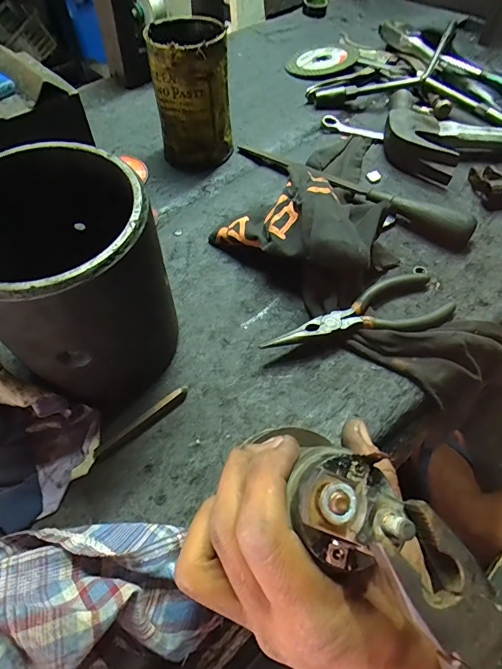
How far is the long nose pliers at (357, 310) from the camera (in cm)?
31.5
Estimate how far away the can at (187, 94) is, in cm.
41.1
